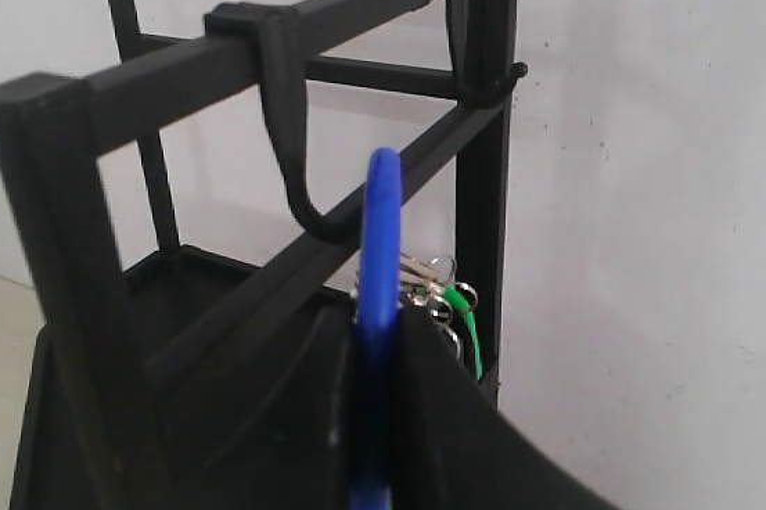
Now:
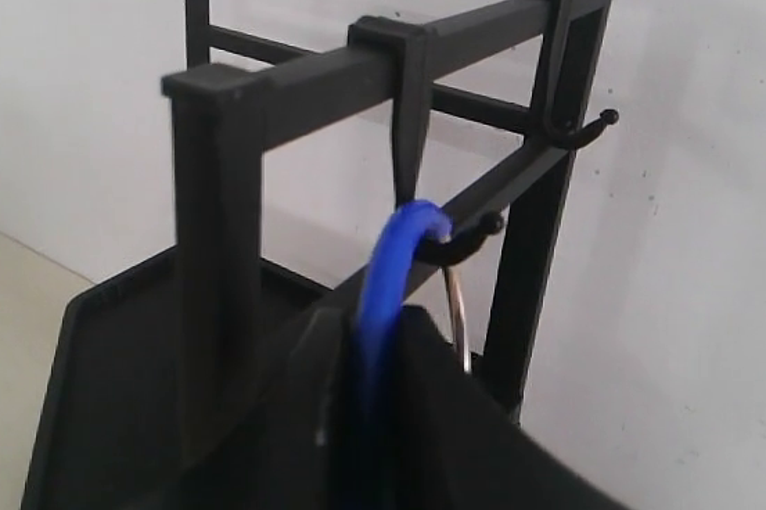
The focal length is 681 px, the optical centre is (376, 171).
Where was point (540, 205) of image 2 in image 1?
[483, 168]
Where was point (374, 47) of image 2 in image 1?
[229, 34]
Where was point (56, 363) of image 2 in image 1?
[31, 393]
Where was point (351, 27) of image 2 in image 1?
[207, 16]
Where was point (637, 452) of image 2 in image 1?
[627, 396]
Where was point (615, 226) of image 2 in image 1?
[571, 178]
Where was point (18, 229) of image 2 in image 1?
[0, 264]
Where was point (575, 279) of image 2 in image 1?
[541, 235]
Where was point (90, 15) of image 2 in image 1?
[31, 41]
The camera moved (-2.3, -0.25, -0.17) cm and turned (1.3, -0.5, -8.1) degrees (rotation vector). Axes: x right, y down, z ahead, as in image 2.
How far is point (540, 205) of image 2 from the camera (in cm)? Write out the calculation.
Match in image 1: (483, 168)
Lens distortion: small
Without the rotation = (483, 168) rotated by (-1.3, 0.5, 8.1) degrees = (487, 199)
Shift in x = 487 - 540 = -53 px
Pixels from centre = 487 - 376 = 111 px
Depth = (focal length * move right - pixels from centre * move ahead) / shift = (681 * (-2.3) - 111 * (-0.17)) / (-53) = (-1566.3 - (-18.87)) / (-53) = -1547.43 / (-53) = 29.2 cm
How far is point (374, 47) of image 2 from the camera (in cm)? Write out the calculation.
Match in image 1: (229, 34)
Lens distortion: small
Without the rotation = (229, 34) rotated by (-1.3, 0.5, 8.1) degrees = (255, 31)
Shift in x = 255 - 374 = -119 px
Pixels from centre = 255 - 376 = -121 px
Depth = (focal length * move right - pixels from centre * move ahead) / shift = (681 * (-2.3) - (-121) * (-0.17)) / (-119) = (-1566.3 - 20.57) / (-119) = -1586.87 / (-119) = 13.3 cm
